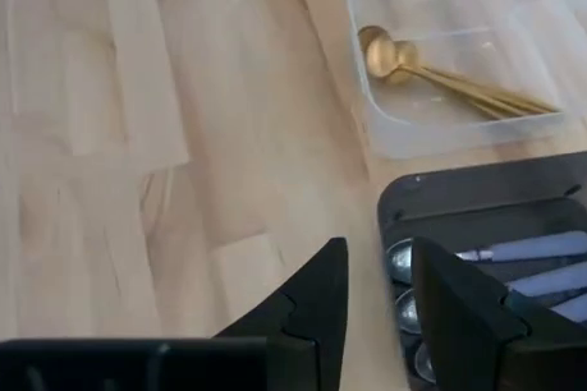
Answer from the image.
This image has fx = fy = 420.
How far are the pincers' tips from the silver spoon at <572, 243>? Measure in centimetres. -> 27.9 cm
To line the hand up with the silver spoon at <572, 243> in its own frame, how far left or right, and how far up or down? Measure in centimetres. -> right 16.9 cm, down 10.6 cm
